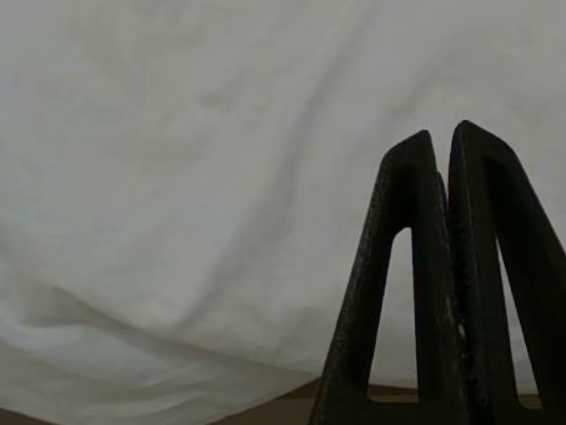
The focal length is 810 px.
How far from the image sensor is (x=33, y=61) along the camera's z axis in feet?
1.44

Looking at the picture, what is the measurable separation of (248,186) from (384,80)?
0.09 meters

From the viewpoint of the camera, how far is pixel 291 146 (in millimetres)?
399

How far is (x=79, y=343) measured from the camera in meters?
0.42

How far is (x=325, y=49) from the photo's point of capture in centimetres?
41.5

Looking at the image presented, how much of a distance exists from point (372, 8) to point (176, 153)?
0.13 metres

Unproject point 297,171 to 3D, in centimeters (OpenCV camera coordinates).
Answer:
(0.9, -2.0, 39.4)

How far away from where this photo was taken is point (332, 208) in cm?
38.7

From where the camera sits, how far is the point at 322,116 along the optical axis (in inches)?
15.73

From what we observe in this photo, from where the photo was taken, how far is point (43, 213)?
15.94 inches

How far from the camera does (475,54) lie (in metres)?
0.39

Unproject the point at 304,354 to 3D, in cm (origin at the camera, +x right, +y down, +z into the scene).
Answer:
(1.2, 6.8, 39.5)

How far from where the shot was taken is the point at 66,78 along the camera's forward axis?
0.43 meters

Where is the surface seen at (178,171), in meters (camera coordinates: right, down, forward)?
(-0.050, -0.021, 0.405)
